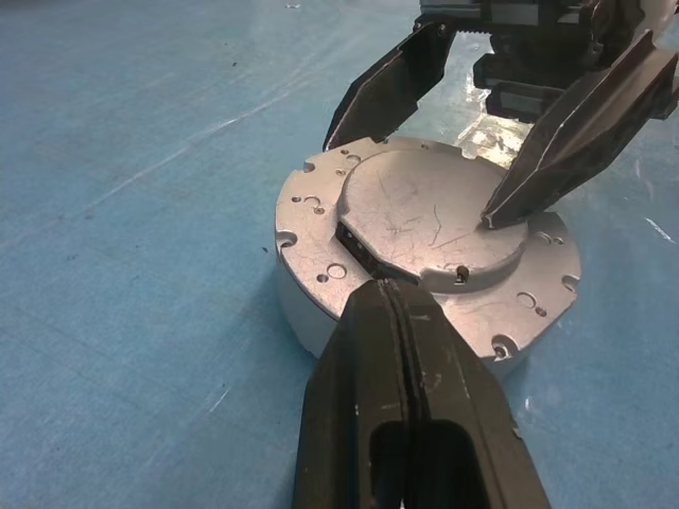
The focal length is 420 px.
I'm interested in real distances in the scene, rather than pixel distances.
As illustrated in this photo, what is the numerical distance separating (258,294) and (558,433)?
10.7 cm

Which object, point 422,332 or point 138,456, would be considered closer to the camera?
point 422,332

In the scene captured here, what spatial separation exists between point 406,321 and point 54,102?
269 millimetres

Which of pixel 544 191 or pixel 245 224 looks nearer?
pixel 544 191

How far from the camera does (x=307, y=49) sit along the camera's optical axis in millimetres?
330

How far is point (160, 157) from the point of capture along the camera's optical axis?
0.21 m

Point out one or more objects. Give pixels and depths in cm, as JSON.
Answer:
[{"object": "motor housing", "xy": [301, 308], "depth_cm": 11.4}]

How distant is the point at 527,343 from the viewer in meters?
0.10

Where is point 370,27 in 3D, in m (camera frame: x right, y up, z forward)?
(0.028, 0.217, 0.386)

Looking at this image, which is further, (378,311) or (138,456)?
(138,456)

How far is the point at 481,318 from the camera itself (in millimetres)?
104

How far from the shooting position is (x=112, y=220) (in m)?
0.17

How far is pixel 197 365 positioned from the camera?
0.428 feet

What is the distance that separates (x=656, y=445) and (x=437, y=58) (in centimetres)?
15.6

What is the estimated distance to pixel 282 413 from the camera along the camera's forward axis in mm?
121

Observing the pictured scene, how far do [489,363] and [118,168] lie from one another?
189 millimetres

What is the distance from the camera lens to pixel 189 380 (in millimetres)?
127

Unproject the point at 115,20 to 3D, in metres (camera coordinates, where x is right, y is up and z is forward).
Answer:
(-0.193, 0.204, 0.349)
